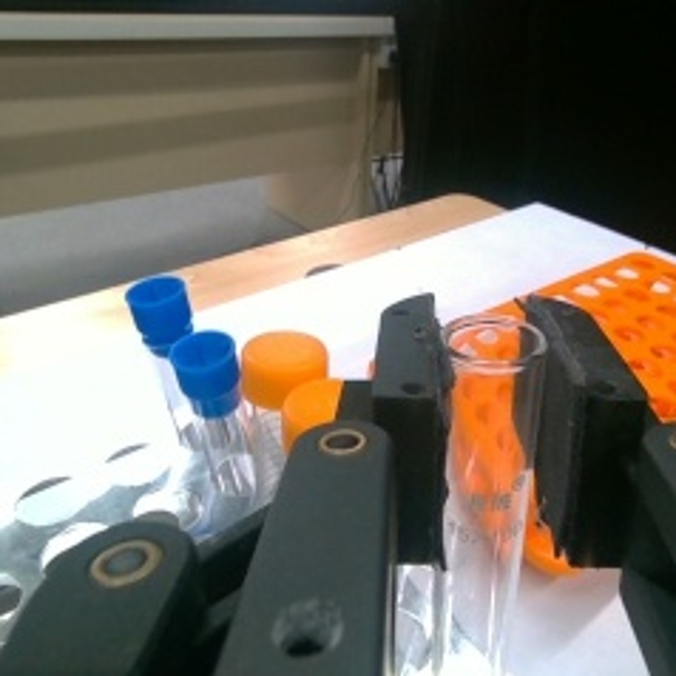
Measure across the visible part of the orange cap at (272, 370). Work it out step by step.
True span ≈ 2.0 cm
Endpoints: (242, 370), (328, 370)
Span in the image = 328 − 242 = 86 px
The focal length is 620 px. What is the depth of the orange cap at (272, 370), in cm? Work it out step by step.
Distance = focal length × true span / span in the image = 620 × 2.0 / 86 = 14.4 cm
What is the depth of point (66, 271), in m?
1.786
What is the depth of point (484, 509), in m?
0.092
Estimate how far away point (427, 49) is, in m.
1.368
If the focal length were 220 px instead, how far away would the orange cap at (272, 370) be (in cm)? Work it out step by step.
Distance = focal length × true span / span in the image = 220 × 2.0 / 86 = 5.1 cm
